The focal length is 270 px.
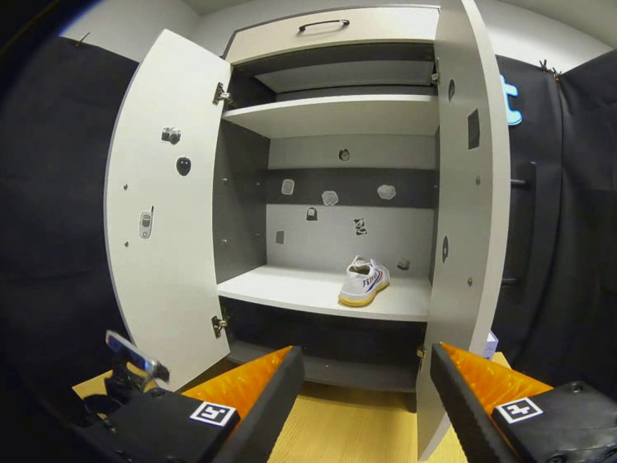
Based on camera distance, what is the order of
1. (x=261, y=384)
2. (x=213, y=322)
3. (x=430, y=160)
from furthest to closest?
(x=430, y=160) → (x=213, y=322) → (x=261, y=384)

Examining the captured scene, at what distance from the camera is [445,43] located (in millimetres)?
264

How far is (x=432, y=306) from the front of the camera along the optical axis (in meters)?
0.396

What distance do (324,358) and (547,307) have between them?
1.009 meters

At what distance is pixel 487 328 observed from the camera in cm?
16.7

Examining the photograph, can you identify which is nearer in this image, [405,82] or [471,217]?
[471,217]

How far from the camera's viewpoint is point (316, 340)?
682 mm

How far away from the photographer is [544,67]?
640 mm

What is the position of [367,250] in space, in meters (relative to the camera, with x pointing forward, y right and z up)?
(0.744, 0.168, -0.062)

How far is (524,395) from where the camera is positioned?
56 mm

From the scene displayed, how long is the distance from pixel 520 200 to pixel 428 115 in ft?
2.241

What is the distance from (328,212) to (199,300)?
452 mm

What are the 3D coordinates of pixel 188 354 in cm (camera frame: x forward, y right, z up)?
(46.7, -27.1, -28.8)

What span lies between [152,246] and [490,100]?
505 mm

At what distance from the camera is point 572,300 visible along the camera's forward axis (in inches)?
24.08

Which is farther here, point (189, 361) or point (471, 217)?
point (189, 361)

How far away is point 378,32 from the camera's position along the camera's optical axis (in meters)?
0.385
